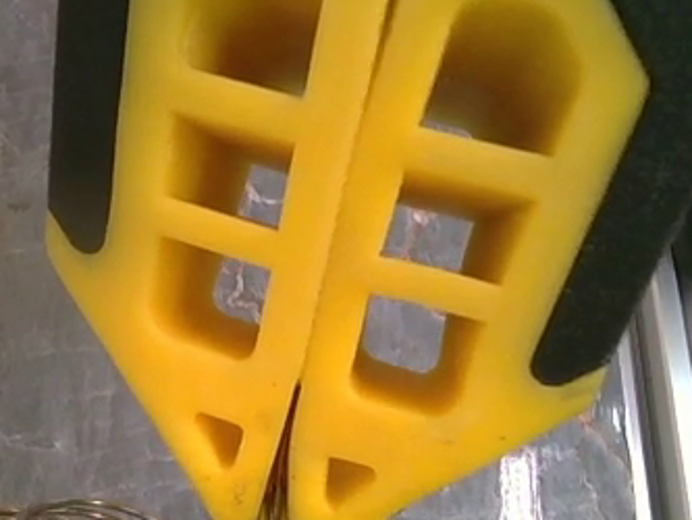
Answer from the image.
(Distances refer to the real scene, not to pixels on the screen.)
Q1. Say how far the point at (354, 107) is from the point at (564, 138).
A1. Approx. 1.6 centimeters.

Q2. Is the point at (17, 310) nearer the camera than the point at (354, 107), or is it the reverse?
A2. The point at (354, 107).

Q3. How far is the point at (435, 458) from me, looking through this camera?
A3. Approx. 7.5 centimeters.

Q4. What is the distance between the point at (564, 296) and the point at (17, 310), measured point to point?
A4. Approx. 24.8 centimeters.

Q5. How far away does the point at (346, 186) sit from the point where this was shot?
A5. Approx. 6.8 centimeters.

